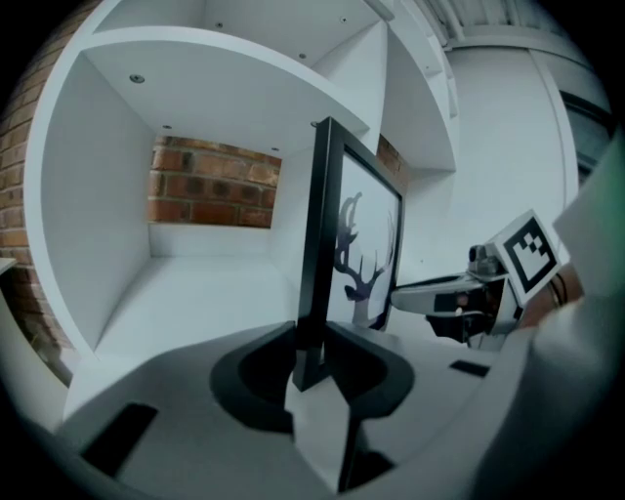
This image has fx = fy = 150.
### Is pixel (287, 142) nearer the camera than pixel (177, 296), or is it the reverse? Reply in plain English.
Pixel (177, 296) is closer.

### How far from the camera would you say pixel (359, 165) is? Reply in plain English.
4.7 inches from the camera.

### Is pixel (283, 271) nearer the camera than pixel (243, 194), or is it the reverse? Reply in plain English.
The closer one is pixel (283, 271).

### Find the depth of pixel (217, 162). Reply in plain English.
Looks like 11.2 inches.

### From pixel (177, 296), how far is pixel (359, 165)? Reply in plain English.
Somewhere around 10.3 inches.

